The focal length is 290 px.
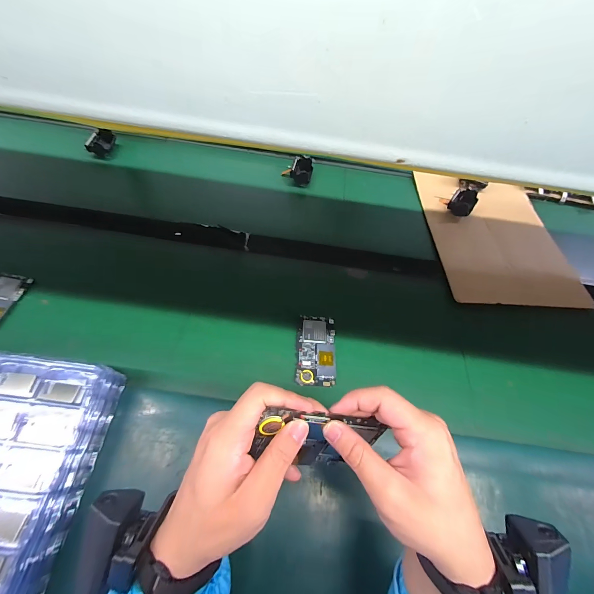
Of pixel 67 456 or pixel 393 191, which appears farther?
pixel 393 191

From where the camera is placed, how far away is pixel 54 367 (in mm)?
379

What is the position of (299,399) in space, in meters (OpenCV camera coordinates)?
(0.002, 0.080, 0.225)

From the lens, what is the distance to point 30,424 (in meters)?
0.347

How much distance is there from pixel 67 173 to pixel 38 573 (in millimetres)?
898

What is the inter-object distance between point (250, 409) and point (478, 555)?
7.38 inches

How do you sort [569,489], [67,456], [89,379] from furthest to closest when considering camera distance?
[569,489] > [89,379] > [67,456]

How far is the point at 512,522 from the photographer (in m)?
0.218

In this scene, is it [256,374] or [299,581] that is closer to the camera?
[299,581]

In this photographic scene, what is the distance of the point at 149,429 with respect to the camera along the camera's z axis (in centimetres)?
41.0

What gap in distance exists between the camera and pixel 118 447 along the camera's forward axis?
1.320 ft

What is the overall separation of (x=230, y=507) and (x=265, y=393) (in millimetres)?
75

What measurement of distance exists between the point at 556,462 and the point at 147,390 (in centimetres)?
63.6

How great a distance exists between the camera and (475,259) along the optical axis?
2.099 feet

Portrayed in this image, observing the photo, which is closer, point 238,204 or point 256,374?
point 256,374

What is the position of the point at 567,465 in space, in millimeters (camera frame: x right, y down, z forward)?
(408, 254, 435)

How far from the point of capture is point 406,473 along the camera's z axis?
0.207 metres

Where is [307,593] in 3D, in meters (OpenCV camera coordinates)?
(0.013, 0.354, 0.345)

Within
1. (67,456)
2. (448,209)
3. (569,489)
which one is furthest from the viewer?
(448,209)

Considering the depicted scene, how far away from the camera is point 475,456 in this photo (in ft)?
1.683

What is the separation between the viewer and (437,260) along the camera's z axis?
61.3cm

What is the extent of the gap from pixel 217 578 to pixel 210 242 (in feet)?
1.741

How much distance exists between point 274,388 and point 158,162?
77.6 centimetres
